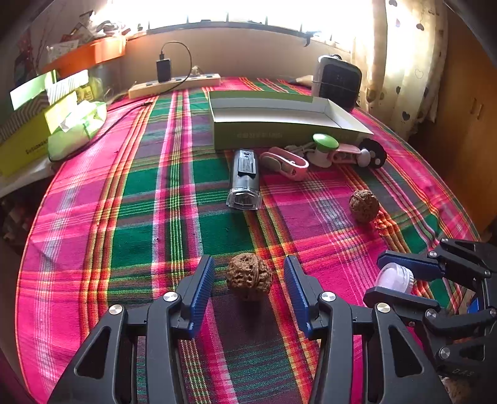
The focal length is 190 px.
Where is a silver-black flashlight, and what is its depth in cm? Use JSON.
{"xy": [243, 180], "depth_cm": 15.4}
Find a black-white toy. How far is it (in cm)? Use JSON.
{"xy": [373, 153], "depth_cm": 22.0}
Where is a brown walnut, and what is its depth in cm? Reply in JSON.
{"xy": [248, 277], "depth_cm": 10.1}
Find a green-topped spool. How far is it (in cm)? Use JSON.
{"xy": [325, 149], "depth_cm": 19.9}
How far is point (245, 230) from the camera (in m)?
0.149
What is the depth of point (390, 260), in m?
0.109
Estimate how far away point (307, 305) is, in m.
0.073
